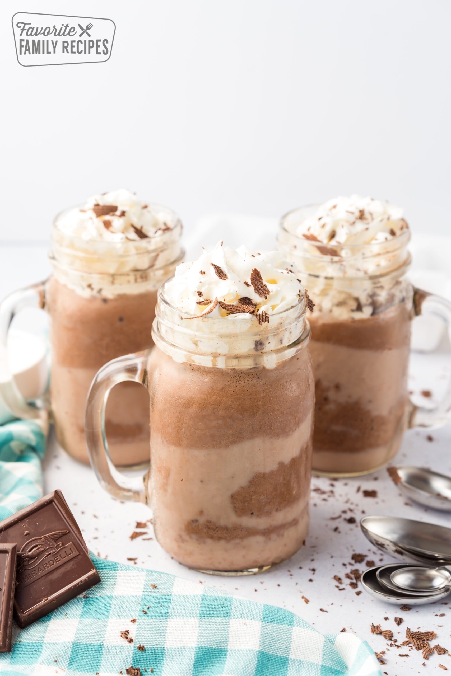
please estimate depth for the glass jar lip @ (208, 316)
Report lengths in cm.
It's about 48.1 cm away.
Which is closest to the camera between the whipped cream topping @ (233, 309) and the mason jar handle @ (98, 426)?
That's the whipped cream topping.
what's the real distance the layered chocolate drink @ (223, 412) to the glass jar lip @ (208, 316)
Report lengths in cm.
It's about 4.8 cm.
Looking at this photo, what's the depth of the layered chocolate drink @ (223, 412)? Report lengths in cm.
Estimated at 49.5 cm.
distance camera the spot at (325, 454)
Report lengths in cm.
61.6 cm or so.
For this image, determine the depth of the spot at (404, 486). Report lengths in cm.
It's roughly 60.1 cm from the lens.
In three-dimensional space, how far apart are the mason jar handle @ (98, 426) and the whipped cream topping @ (233, 309)? Report lengths in cm.
It's about 11.8 cm.
is the spot at (305, 1) closer than 42 cm to the camera
Yes or no?
no
